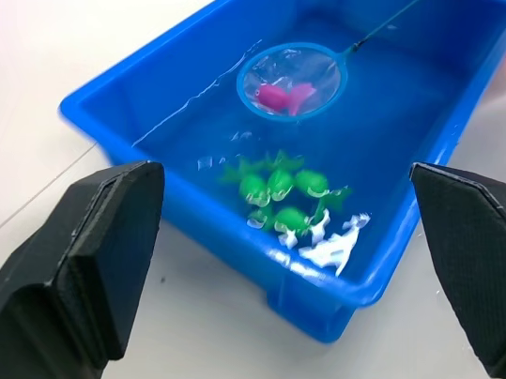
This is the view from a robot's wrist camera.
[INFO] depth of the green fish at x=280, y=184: 239 millimeters
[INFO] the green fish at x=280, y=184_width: 15 millimeters
